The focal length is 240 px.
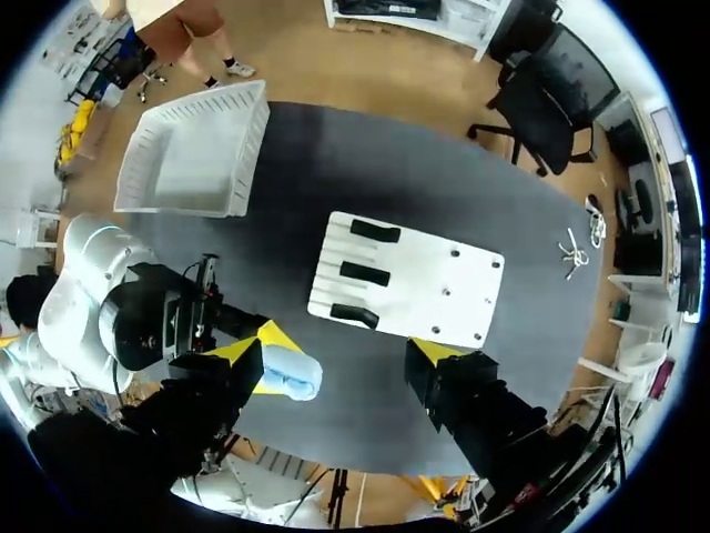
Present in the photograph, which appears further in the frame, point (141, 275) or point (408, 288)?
point (408, 288)

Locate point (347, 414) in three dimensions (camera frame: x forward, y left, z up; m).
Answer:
(0.347, -0.010, -0.274)

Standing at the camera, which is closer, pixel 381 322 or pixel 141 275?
pixel 141 275

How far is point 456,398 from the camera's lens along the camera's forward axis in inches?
2.57

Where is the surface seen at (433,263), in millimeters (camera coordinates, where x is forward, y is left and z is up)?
(335, -137, -7)

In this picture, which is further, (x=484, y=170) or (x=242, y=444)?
(x=242, y=444)

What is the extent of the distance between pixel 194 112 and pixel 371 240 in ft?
1.506

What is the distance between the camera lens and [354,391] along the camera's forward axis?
348mm

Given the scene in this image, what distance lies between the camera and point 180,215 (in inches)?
14.95

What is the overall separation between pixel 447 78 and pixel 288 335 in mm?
1669

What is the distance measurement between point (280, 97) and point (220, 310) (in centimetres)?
146.2

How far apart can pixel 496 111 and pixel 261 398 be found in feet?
5.926

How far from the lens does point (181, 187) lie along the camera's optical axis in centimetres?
38.0

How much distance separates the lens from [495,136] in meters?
1.054

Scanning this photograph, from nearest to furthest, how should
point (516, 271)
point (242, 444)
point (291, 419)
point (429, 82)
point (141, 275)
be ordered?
point (141, 275)
point (516, 271)
point (291, 419)
point (242, 444)
point (429, 82)

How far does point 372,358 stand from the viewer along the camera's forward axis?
347 millimetres

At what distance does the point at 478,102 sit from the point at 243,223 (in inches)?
61.35

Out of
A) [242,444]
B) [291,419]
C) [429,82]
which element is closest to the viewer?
[291,419]

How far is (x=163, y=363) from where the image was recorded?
1.249ft

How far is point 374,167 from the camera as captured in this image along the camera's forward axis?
354 mm

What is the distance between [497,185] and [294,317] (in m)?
0.415

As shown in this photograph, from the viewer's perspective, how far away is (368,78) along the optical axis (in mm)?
1115

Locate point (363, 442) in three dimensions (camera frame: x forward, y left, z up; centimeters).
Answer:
(34.4, -4.1, -34.8)
